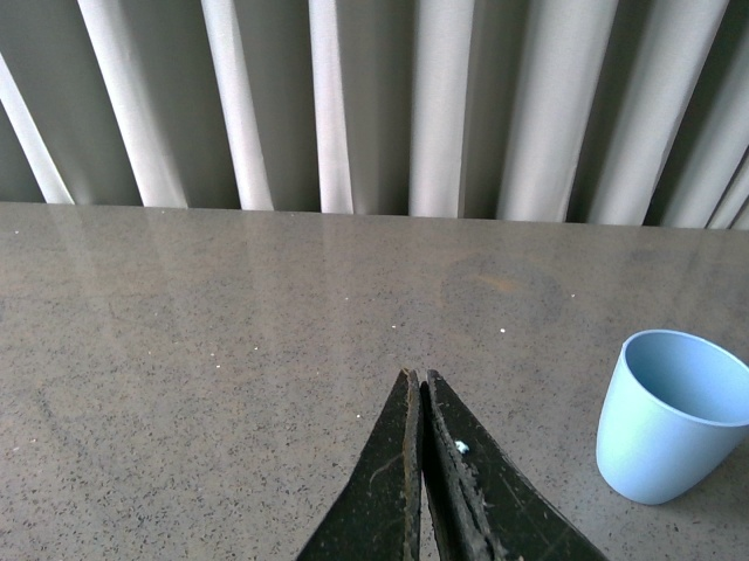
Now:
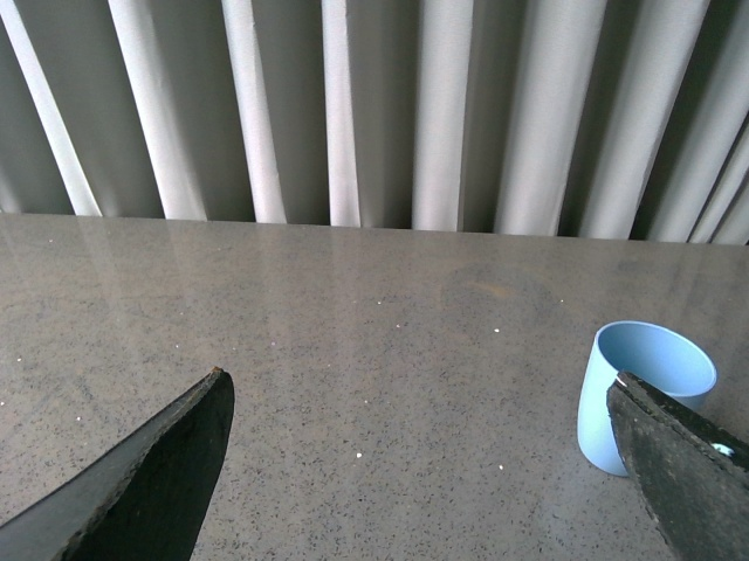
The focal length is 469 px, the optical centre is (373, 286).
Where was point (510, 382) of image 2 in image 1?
[519, 391]
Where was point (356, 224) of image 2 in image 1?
[348, 211]
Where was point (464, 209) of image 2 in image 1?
[465, 193]
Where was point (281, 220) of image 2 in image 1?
[267, 206]
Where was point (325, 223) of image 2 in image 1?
[316, 210]
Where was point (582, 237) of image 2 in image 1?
[592, 224]
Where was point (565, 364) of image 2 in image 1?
[579, 369]
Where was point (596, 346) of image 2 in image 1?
[622, 358]
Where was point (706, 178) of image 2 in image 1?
[729, 158]
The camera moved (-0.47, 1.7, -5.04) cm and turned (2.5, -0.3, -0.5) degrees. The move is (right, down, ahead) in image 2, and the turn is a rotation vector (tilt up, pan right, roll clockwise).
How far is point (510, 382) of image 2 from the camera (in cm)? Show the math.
Match in image 1: (519, 391)
Lens distortion: small
Without the rotation = (519, 391) rotated by (-2.5, 0.3, 0.5) degrees = (522, 414)
Disparity in y = 414 - 382 = 32 px
Pixels from centre = 414 - 286 = 128 px
Depth = (focal length · move down - pixels from centre · move ahead) / disparity = (469 · 1.7 - 128 · (-5.04)) / 32 = (797.3 - (-645.12)) / 32 = 1442.42 / 32 = 45.1 cm
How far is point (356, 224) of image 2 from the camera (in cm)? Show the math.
Match in image 1: (348, 211)
Lens distortion: small
Without the rotation = (348, 211) rotated by (-2.5, 0.3, 0.5) degrees = (351, 232)
Disparity in y = 232 - 224 = 8 px, too small to triangulate
Estimated depth ≈ 73.6 cm
